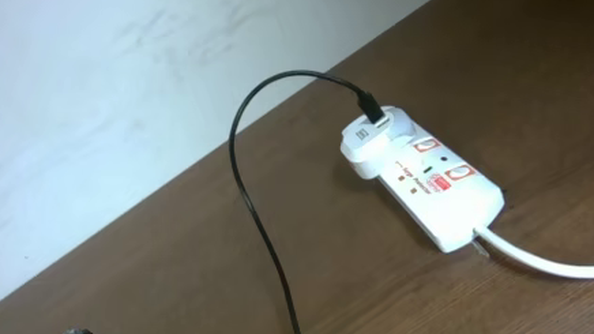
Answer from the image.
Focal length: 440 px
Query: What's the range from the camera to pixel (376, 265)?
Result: 14.8 in.
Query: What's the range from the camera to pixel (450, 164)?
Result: 15.0 in.
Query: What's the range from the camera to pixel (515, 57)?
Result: 19.1 in.
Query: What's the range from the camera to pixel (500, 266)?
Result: 12.5 in.
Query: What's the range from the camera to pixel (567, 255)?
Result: 11.7 in.
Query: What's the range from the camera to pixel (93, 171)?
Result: 25.6 in.
